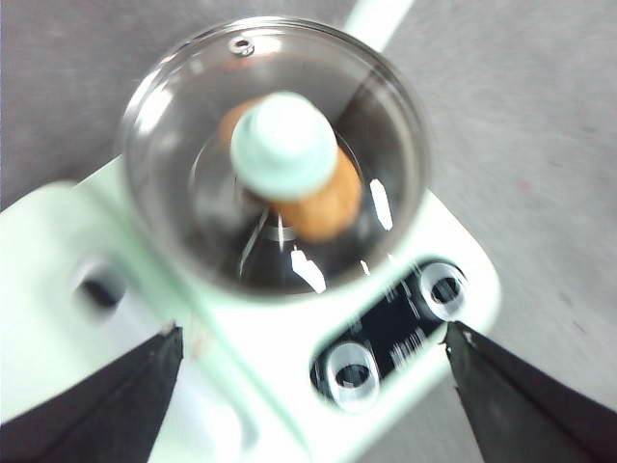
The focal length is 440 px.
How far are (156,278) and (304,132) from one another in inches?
5.67

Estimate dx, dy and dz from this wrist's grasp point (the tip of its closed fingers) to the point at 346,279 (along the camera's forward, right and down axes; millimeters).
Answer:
(106, 15, -5)

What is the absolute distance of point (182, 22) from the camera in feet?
1.277

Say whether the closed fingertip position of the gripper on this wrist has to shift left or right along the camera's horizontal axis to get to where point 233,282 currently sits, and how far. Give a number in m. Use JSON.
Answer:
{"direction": "left", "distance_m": 0.042}

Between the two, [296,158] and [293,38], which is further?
[293,38]

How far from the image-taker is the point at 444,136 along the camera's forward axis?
399 mm

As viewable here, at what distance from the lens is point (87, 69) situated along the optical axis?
1.222ft

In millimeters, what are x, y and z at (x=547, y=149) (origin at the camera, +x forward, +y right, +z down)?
(407, 214, -77)

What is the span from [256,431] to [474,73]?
35.9cm

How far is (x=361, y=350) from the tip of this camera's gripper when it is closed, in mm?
168

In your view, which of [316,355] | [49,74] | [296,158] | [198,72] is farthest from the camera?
[49,74]

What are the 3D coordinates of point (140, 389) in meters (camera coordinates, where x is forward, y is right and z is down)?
(0.098, -0.039, 0.035)

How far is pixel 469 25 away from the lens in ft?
1.383

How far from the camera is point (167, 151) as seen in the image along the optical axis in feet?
0.749

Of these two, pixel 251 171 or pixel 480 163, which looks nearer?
pixel 251 171

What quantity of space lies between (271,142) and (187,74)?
0.269 ft

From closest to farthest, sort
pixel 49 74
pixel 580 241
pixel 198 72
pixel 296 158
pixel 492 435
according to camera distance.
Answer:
pixel 492 435 → pixel 296 158 → pixel 198 72 → pixel 49 74 → pixel 580 241

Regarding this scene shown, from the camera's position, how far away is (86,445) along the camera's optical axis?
80 mm

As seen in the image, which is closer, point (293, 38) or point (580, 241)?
point (293, 38)

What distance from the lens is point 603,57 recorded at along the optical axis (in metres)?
0.431

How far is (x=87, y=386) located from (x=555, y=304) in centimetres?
38.7

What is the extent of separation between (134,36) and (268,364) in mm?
301

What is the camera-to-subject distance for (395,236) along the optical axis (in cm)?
23.6

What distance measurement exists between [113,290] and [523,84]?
394 mm

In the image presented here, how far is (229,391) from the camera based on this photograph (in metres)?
0.257

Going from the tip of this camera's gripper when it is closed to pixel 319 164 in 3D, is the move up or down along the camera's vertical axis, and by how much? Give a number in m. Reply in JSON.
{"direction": "up", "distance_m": 0.061}

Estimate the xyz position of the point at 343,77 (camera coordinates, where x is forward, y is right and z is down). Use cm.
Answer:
(25.2, 1.6, -8.9)
